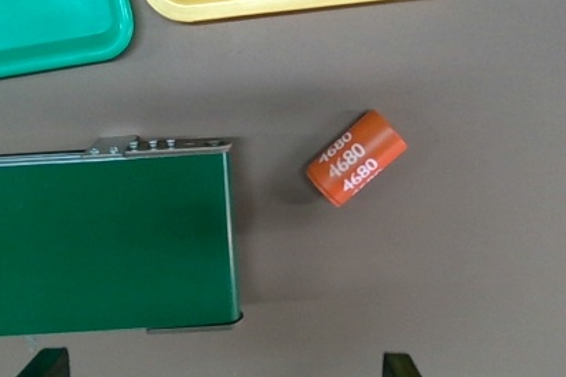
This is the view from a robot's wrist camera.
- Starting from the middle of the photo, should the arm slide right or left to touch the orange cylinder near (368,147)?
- right
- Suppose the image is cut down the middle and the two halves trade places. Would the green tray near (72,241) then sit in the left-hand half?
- no
